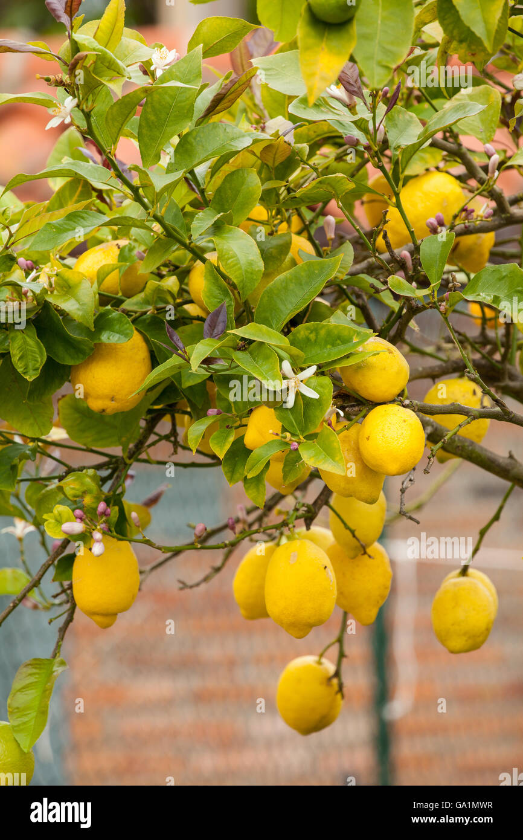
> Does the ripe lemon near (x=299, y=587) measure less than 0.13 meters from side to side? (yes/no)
Yes.
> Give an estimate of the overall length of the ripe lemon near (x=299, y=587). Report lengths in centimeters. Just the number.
8.3
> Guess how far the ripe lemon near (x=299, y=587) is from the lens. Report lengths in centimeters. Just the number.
101.2
